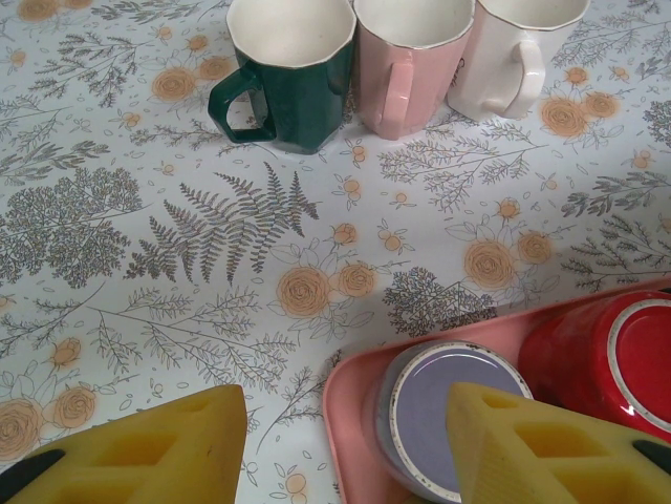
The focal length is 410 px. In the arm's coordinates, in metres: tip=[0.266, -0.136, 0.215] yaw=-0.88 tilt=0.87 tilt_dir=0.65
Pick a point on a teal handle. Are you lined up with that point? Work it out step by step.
Teal handle: pixel (243, 79)
Where the gripper would land if lowered vertically: (333, 423)
Offset right in the image ≈ -0.057 m
Offset up in the image ≈ 0.200 m
Image right, in the arm's axes = (cos(yaw), sin(yaw)) = (cos(-0.88), sin(-0.88)) = (0.637, -0.771)
Image up, in the arm's axes = (-sin(yaw), cos(yaw)) = (0.771, 0.637)
Move = offset right × image right + offset up × image up = -0.057 × (0.637, -0.771) + 0.200 × (0.771, 0.637) = (0.118, 0.171) m
Target = tip + move = (0.266, -0.136) + (0.118, 0.171) = (0.384, 0.035) m
Length of the move = √(0.118² + 0.171²) = 0.208 m
Lined up (within 0.02 m)? 0.208 ≥ 0.02, so no
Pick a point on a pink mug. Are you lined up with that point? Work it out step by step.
Pink mug: pixel (411, 37)
Where the gripper would land if lowered vertically: (333, 423)
Offset right in the image ≈ 0.062 m
Offset up in the image ≈ 0.272 m
Image right, in the arm's axes = (cos(yaw), sin(yaw)) = (cos(-0.88), sin(-0.88)) = (0.637, -0.771)
Image up, in the arm's axes = (-sin(yaw), cos(yaw)) = (0.771, 0.637)
Move = offset right × image right + offset up × image up = 0.062 × (0.637, -0.771) + 0.272 × (0.771, 0.637) = (0.249, 0.125) m
Target = tip + move = (0.266, -0.136) + (0.249, 0.125) = (0.515, -0.011) m
Length of the move = √(0.249² + 0.125²) = 0.279 m
Lined up (within 0.02 m)? 0.279 ≥ 0.02, so no
